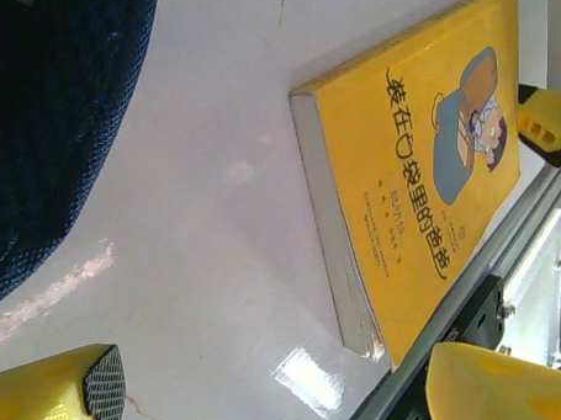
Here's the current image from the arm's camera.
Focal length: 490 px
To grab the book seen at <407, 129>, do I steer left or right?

right

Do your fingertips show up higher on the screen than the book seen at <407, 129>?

no

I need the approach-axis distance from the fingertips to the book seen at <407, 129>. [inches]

around 6.4 inches

